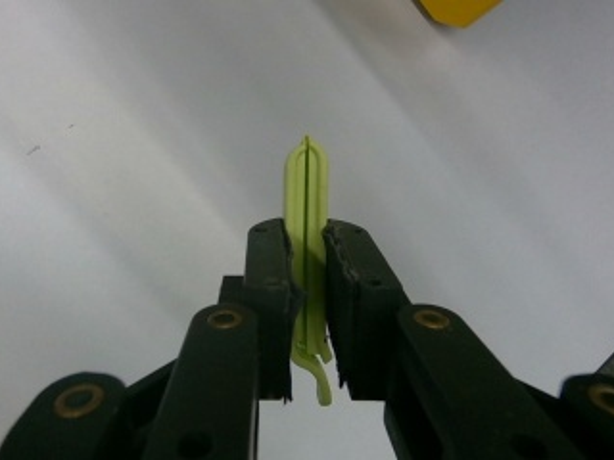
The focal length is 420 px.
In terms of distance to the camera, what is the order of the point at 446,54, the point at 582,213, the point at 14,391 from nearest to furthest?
1. the point at 14,391
2. the point at 446,54
3. the point at 582,213

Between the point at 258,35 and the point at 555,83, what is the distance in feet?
0.523

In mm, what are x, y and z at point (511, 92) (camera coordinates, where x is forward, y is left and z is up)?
(227, -106, 72)

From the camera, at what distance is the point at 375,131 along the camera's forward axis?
0.211m

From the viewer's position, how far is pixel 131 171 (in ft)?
0.607

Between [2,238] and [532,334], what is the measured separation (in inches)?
10.52

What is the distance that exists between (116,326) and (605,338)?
25.8 centimetres

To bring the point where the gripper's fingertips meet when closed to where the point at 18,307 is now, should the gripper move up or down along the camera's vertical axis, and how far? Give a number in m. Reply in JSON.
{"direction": "down", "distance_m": 0.028}

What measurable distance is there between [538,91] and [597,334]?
137mm

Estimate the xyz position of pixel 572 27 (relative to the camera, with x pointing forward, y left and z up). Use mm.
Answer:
(234, -141, 108)

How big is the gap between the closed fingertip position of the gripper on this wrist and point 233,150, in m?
0.100

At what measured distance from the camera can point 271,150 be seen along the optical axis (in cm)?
20.0

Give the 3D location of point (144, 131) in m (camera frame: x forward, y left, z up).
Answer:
(0.186, 0.075, 0.046)

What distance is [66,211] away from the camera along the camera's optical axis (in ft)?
0.587

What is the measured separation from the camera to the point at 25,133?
174 millimetres

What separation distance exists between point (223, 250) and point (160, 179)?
44mm

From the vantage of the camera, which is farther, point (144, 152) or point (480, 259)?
point (480, 259)

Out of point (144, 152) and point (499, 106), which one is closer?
point (144, 152)

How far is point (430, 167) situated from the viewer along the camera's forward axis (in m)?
0.218

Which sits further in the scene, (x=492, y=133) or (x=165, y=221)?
(x=492, y=133)

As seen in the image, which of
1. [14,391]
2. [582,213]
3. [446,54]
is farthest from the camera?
[582,213]

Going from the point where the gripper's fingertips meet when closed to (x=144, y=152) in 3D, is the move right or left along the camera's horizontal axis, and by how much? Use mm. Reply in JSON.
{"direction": "left", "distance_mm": 73}

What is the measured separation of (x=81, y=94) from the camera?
0.588 ft

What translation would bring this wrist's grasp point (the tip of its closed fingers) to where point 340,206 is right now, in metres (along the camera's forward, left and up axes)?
(0.096, -0.017, 0.018)

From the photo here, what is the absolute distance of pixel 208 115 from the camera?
192 millimetres

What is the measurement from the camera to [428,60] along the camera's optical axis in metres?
0.216

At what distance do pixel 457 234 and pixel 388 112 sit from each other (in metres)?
0.072
